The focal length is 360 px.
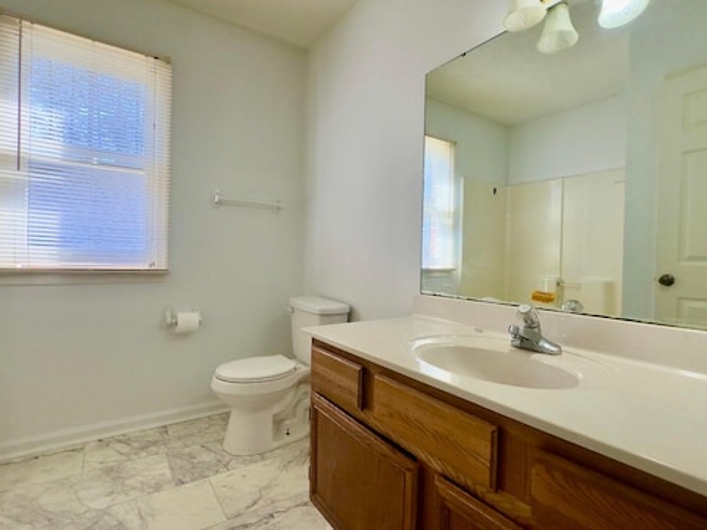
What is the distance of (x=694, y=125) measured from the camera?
854mm

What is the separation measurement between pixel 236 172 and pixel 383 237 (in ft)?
3.82

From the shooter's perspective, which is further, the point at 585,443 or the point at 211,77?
the point at 211,77

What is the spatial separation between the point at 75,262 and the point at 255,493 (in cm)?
149

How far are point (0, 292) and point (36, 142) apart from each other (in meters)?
0.75

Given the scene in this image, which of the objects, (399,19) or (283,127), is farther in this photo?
(283,127)

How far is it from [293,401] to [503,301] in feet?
4.33

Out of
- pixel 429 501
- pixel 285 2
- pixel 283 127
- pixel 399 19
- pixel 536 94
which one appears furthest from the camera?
pixel 283 127

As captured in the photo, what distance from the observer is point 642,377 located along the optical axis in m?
0.78

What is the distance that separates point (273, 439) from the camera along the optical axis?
1.95 m

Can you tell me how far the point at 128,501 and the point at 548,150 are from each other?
6.93ft

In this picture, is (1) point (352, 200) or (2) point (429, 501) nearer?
(2) point (429, 501)

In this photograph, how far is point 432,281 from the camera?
1587 mm

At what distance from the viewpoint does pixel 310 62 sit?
2.60 meters

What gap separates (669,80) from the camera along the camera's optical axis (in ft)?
2.98

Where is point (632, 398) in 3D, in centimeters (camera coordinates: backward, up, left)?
(-67, -26, -54)

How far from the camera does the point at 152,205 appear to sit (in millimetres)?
2163

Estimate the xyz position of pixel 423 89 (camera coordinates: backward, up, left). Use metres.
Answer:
(-1.63, 0.80, -0.32)

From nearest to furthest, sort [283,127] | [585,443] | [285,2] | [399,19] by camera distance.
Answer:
[585,443] < [399,19] < [285,2] < [283,127]

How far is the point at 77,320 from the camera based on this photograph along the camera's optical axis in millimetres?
2014

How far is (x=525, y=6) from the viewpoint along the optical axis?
115 centimetres

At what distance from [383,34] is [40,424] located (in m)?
2.66

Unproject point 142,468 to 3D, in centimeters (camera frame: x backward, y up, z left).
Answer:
(-177, -96, 99)
